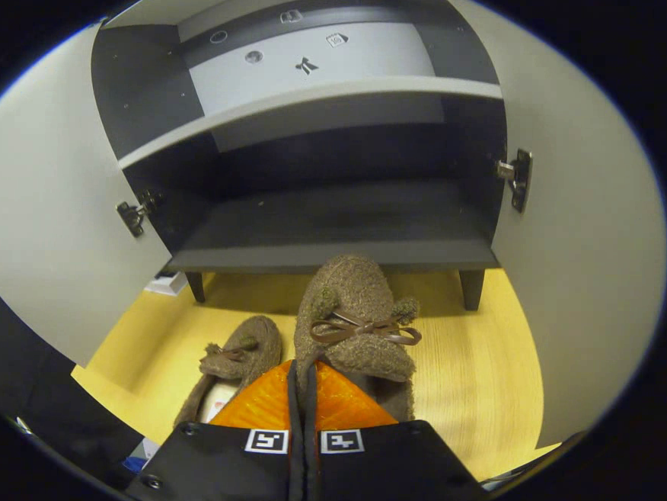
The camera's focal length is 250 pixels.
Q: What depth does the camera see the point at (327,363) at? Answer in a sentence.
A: Measured from the camera, the point at (327,363) is 13.3 centimetres away.
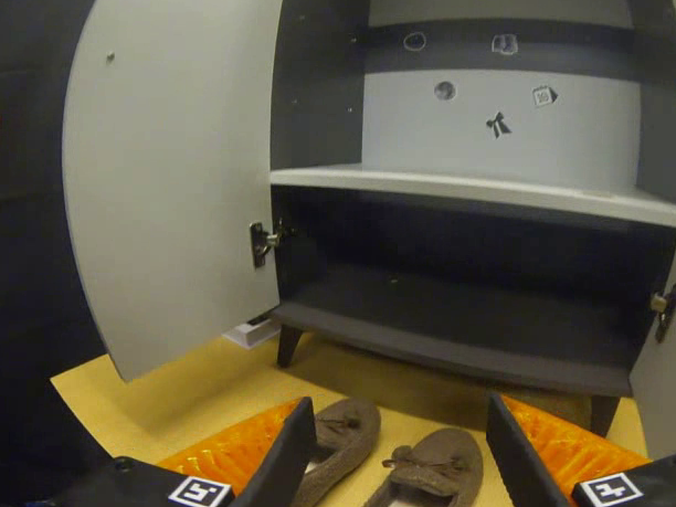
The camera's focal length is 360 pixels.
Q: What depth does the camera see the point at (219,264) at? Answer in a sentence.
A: Measured from the camera, the point at (219,264) is 40.1 centimetres away.
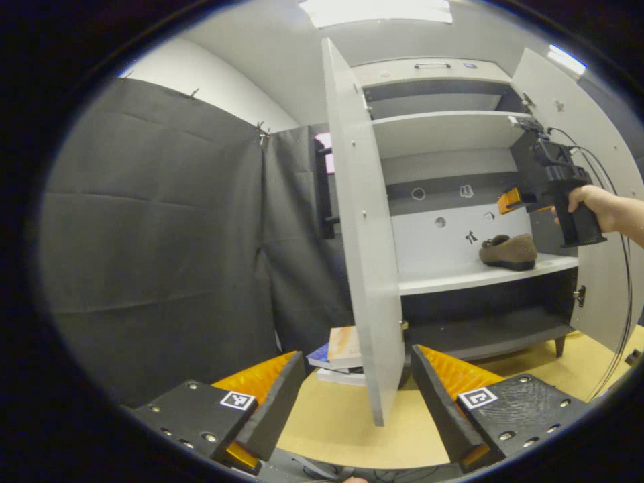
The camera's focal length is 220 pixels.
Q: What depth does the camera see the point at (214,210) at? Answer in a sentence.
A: Measured from the camera, the point at (214,210) is 97.2 centimetres away.
